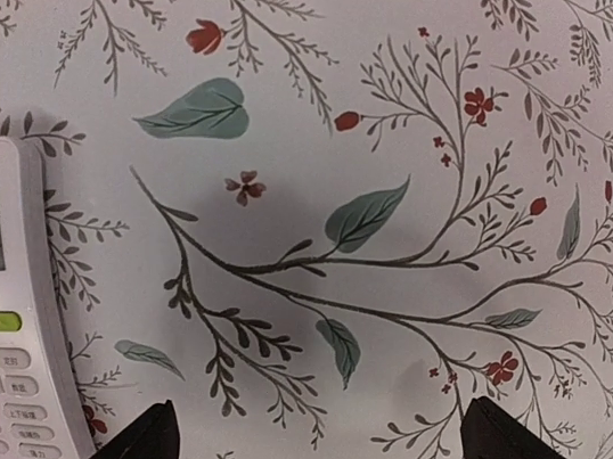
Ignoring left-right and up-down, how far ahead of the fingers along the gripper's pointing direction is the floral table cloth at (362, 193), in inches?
2.1in
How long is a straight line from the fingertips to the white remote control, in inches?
3.9in
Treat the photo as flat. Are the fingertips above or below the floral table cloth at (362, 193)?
below
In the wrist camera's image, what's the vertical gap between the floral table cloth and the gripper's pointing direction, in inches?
1.8in up
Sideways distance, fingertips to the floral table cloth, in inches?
0.6in right
